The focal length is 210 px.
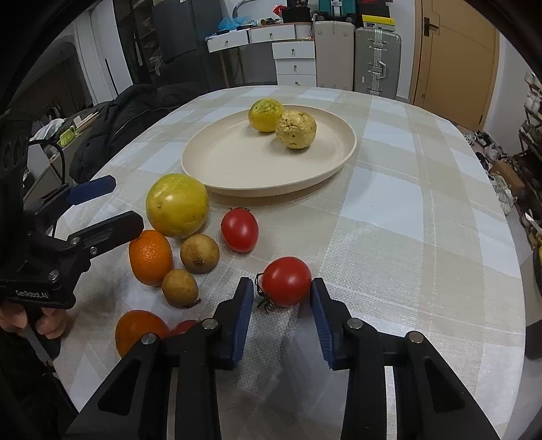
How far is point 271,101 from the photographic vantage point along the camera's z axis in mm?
226

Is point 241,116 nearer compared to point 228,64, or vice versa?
point 241,116

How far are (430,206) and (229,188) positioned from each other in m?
0.189

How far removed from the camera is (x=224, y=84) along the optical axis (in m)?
1.719

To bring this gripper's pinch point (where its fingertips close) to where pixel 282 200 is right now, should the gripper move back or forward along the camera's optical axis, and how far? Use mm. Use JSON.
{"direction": "forward", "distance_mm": 54}

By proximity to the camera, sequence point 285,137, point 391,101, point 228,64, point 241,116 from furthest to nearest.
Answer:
point 228,64, point 391,101, point 241,116, point 285,137

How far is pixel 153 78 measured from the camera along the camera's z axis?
5.127 ft

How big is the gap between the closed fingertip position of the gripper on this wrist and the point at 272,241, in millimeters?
43

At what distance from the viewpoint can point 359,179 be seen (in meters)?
0.193

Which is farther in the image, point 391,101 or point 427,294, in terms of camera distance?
point 391,101

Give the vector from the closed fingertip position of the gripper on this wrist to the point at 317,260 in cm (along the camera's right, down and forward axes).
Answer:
(2.5, -1.8, 1.6)

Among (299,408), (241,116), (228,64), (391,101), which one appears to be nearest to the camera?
(299,408)

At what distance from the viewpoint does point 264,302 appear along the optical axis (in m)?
0.121

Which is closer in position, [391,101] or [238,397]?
[238,397]

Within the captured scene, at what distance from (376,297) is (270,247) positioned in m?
0.084

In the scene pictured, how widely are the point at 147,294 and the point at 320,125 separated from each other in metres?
0.274

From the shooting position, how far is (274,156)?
222mm

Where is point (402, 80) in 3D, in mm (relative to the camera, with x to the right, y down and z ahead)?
(1179, -1493, 1323)

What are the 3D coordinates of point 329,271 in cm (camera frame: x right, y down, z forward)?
(3.4, 2.5, 13.9)

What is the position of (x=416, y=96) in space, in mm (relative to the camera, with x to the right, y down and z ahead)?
(1417, -1445, 1458)

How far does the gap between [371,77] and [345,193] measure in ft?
5.399

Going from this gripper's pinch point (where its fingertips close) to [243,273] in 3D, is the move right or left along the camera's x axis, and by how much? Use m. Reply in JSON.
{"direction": "left", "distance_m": 0.027}

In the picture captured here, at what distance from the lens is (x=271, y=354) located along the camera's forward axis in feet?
0.358

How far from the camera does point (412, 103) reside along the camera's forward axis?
151.5 centimetres

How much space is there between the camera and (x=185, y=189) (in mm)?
136

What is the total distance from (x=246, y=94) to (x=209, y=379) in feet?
1.751

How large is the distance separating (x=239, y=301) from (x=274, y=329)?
0.039 metres
